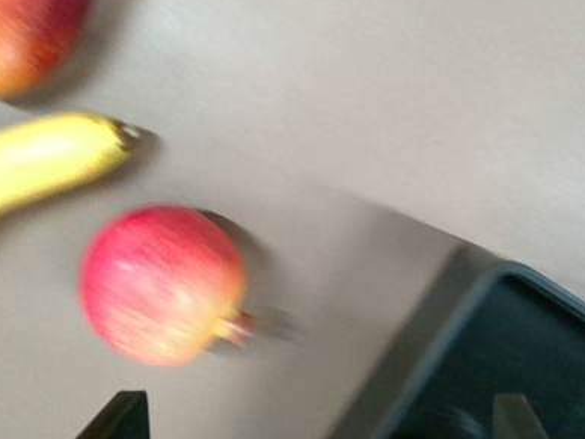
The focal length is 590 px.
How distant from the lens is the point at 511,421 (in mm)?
131

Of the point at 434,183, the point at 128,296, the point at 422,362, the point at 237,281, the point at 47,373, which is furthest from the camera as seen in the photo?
the point at 47,373

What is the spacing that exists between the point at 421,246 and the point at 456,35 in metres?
0.117

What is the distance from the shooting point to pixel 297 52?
317mm

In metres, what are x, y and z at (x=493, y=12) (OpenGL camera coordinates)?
(0.108, 0.111, -0.300)

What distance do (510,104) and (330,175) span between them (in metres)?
0.106

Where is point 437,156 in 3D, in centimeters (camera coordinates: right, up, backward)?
(8.0, 3.5, -31.5)

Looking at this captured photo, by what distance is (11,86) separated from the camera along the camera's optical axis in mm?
308

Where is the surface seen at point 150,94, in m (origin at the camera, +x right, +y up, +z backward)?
(-0.078, 0.069, -0.331)

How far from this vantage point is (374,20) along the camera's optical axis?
1.013 feet

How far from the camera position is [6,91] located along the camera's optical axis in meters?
0.313

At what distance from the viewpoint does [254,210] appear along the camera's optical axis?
1.092 feet

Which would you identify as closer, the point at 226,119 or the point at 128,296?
the point at 128,296

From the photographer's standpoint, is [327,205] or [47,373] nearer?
[327,205]

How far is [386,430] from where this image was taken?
23.4cm

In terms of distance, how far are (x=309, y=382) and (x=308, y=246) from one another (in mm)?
80

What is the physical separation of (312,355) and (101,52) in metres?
0.207

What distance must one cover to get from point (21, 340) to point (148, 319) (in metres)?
0.133

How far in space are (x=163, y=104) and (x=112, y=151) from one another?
4.1 centimetres

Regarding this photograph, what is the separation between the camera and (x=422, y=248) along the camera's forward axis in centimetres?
32.4

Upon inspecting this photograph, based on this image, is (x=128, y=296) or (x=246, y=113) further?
(x=246, y=113)

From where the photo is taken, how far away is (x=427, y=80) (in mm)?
310

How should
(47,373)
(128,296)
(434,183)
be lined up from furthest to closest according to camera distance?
(47,373), (434,183), (128,296)
